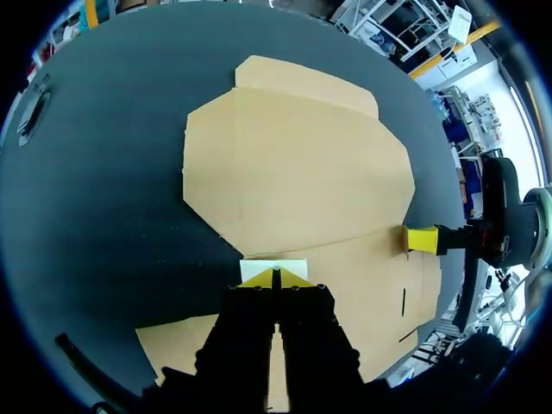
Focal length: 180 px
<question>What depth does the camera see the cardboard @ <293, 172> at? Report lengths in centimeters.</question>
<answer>Looks like 13.8 cm.</answer>
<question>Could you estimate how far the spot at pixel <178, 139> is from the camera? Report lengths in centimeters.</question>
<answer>11.4 cm or so.</answer>
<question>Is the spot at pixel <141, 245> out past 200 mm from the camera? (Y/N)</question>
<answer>N</answer>
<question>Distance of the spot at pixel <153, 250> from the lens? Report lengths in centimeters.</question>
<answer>Roughly 9.7 cm.</answer>
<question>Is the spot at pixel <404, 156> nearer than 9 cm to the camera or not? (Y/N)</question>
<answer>N</answer>
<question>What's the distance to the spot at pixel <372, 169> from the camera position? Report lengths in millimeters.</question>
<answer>Close to 171 mm.</answer>
